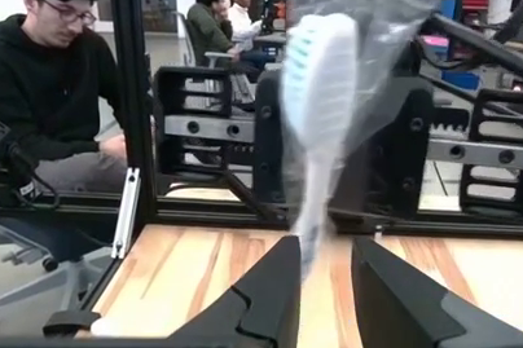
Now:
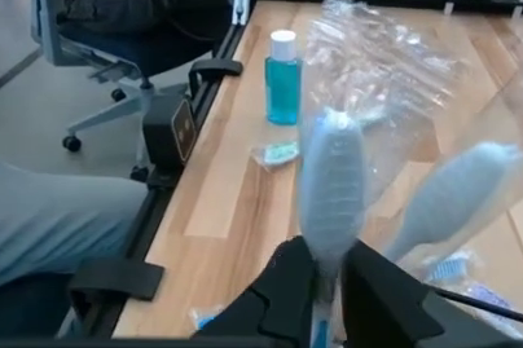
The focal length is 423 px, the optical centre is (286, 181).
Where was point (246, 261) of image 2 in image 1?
out of view
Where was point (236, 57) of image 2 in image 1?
[97, 303]
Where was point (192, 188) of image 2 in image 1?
out of view
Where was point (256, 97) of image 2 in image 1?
out of view
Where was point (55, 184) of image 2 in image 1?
out of view
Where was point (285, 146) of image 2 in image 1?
out of view
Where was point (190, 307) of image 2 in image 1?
out of view
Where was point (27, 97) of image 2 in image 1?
out of view
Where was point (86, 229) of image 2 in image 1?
out of view
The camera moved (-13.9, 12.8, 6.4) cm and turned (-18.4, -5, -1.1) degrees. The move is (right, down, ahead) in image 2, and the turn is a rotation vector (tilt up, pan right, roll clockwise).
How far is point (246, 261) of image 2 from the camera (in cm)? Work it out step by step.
Same point in image 1: out of view, so can't triangulate
Depth ≈ 29.8 cm
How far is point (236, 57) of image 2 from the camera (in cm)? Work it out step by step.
Same point in image 1: (97, 303)
Lens distortion: small
Without the rotation = (97, 303) rotated by (18.4, 5, 1.1) degrees = (145, 159)
Shift in y = 159 - 57 = 102 px
Pixels from centre = 159 - 181 = -22 px
Depth = (focal length × move down - pixels from centre × move ahead) / shift = (423 × 12.8 - (-22) × 6.4) / 102 = (5414.4 - (-140.8)) / 102 = 5555.2 / 102 = 54.5 cm
